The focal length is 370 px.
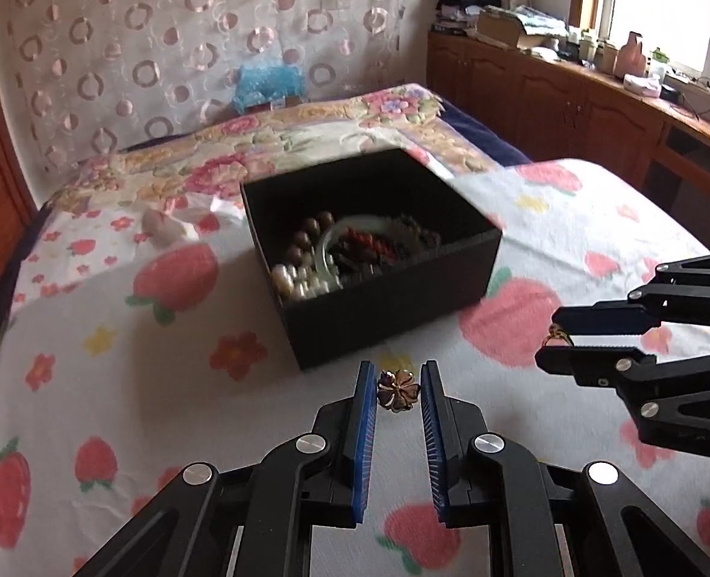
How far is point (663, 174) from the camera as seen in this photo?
3.287 ft

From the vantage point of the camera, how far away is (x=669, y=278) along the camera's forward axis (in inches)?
5.66

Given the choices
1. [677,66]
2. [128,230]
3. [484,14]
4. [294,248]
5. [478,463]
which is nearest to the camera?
[478,463]

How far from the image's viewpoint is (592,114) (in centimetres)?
109.1

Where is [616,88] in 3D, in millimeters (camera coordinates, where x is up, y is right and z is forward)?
(729, 921, 943)

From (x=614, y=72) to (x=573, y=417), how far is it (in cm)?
168.2

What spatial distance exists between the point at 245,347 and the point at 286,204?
0.108 metres

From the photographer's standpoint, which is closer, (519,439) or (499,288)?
(519,439)

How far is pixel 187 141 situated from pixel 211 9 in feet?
2.915

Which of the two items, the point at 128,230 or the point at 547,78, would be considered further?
the point at 547,78

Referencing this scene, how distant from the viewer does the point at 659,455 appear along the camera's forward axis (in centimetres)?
14.0

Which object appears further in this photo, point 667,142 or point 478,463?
point 667,142

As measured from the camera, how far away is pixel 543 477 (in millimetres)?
62

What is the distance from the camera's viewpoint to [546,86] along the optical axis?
4.065 feet

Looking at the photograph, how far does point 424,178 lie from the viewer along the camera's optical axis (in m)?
0.252

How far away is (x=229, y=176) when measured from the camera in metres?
0.958

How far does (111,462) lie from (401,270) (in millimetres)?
197

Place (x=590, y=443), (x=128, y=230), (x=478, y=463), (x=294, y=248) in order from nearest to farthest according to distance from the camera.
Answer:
(x=478, y=463) < (x=590, y=443) < (x=294, y=248) < (x=128, y=230)

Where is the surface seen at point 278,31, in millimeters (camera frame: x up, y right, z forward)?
(1335, -442, 1580)

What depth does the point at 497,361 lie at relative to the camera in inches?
7.84

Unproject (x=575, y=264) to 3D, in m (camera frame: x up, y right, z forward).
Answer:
(0.018, 0.171, 0.252)

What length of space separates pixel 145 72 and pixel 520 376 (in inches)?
80.41

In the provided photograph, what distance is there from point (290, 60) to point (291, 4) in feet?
1.069
